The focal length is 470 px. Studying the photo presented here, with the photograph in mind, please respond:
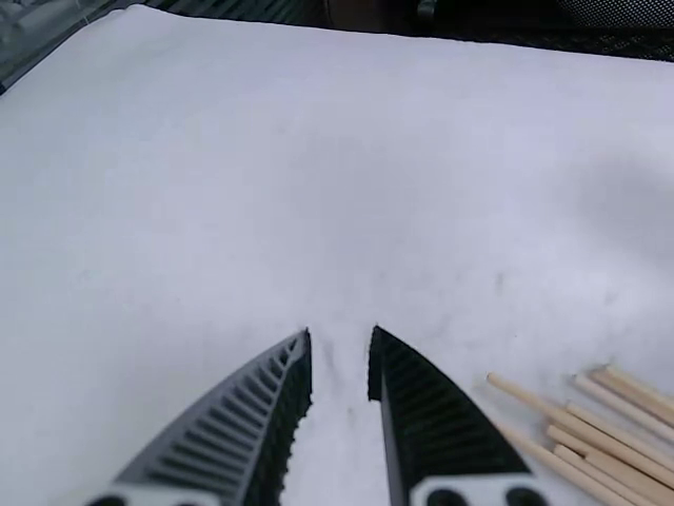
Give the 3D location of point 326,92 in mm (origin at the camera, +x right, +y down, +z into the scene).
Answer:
(-9, -136, 399)

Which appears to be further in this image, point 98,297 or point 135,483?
point 98,297

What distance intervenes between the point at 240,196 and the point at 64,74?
272mm

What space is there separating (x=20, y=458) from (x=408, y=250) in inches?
8.73

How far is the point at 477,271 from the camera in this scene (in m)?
0.265

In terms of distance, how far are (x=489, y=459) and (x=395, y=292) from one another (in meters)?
0.178

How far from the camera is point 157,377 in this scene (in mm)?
242

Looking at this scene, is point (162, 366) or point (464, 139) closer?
point (162, 366)

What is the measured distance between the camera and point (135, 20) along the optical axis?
20.59 inches

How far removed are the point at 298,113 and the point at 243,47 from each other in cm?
13.2

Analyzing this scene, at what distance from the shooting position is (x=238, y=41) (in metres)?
0.472

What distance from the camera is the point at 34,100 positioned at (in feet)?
1.411

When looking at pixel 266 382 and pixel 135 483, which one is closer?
pixel 135 483

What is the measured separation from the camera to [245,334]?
0.832ft

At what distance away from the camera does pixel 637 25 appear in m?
0.567

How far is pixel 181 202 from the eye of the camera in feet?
1.065

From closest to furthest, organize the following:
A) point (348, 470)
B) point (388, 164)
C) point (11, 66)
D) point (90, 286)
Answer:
point (348, 470) < point (90, 286) < point (388, 164) < point (11, 66)

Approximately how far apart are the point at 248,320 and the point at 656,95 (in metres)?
0.339

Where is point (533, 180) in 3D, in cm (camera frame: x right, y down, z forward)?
(12.6, -4.7, 30.7)

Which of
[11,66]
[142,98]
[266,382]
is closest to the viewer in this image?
[266,382]

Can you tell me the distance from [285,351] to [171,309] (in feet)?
0.552

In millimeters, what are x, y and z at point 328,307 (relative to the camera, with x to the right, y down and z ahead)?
(-5, 29, 259)

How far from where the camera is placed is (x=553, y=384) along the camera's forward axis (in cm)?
22.1
